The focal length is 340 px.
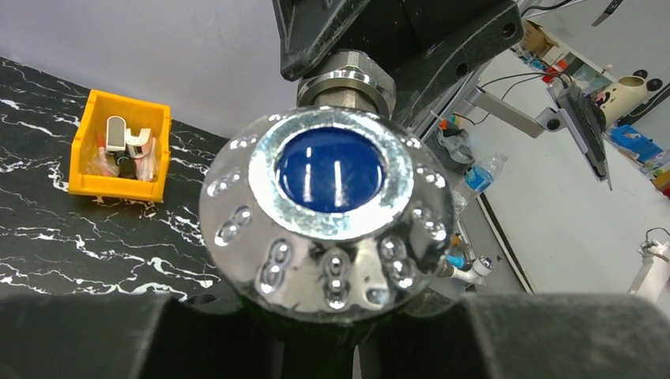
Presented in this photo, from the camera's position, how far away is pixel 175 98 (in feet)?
2.33

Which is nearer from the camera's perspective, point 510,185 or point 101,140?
point 101,140

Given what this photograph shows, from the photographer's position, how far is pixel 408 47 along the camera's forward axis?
7.46 inches

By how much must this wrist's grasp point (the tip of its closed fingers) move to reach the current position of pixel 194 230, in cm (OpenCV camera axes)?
(-21.3, 4.4, 39.7)

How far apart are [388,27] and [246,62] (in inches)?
21.48

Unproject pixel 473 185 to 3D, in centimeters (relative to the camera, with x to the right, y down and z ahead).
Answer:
(38.4, -1.8, 90.2)

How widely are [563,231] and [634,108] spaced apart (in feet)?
2.98

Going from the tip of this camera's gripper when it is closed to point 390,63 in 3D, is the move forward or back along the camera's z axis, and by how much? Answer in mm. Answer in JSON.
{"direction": "forward", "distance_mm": 43}

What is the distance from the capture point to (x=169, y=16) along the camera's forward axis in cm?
60.5

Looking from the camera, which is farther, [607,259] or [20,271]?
[607,259]

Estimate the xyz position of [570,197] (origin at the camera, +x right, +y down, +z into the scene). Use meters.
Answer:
(1.566, 0.033, 2.192)

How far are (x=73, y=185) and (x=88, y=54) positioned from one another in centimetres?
33.0

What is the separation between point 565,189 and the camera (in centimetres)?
224.3

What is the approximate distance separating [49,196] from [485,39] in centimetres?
57.0

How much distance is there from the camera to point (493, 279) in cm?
218.4

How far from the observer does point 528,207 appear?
2.47 m

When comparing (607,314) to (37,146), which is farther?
(37,146)

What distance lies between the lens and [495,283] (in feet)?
7.14

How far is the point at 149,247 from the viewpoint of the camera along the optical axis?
494mm

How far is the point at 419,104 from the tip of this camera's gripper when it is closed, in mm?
80

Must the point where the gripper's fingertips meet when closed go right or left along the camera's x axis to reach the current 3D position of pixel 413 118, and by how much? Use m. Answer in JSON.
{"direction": "right", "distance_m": 0.044}

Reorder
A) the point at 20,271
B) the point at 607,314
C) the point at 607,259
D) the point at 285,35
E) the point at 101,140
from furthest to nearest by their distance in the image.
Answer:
1. the point at 607,259
2. the point at 101,140
3. the point at 20,271
4. the point at 285,35
5. the point at 607,314

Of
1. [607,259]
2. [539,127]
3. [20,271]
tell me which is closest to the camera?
[20,271]

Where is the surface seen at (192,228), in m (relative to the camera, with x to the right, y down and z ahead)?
(-0.220, 0.058, 0.548)

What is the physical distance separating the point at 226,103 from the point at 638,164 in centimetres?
233.4

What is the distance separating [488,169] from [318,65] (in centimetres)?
85.7

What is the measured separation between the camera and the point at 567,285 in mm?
2030
